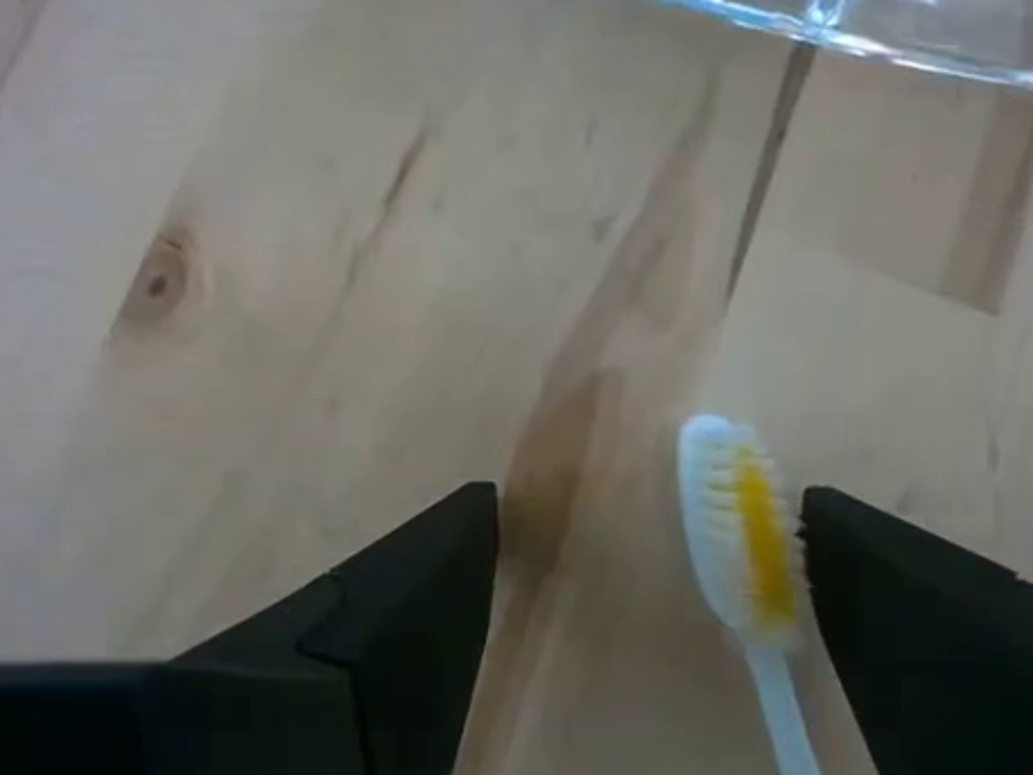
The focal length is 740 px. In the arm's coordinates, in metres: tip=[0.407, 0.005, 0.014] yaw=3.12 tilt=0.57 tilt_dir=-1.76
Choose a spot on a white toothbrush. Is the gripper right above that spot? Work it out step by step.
White toothbrush: pixel (742, 527)
Where the gripper would land: (646, 514)
Gap right in the image: about 0.015 m
Gap up in the image: about -0.002 m
Image right, in the arm's axes = (cos(yaw), sin(yaw)) = (cos(3.12), sin(3.12)) = (-1.000, 0.022)
Image up, in the arm's axes = (-sin(yaw), cos(yaw)) = (-0.022, -1.000)
Move = gap right * image right + gap up * image up = 0.015 * (-1.000, 0.022) + (-0.002) * (-0.022, -1.000) = (-0.015, 0.002) m
Target = tip + move = (0.407, 0.005) + (-0.015, 0.002) = (0.392, 0.007) m
Distance to move = sqrt((-0.015)^2 + 0.002^2) = 0.015 m
Lined up (within 0.02 m)? 0.015 < 0.02, so yes
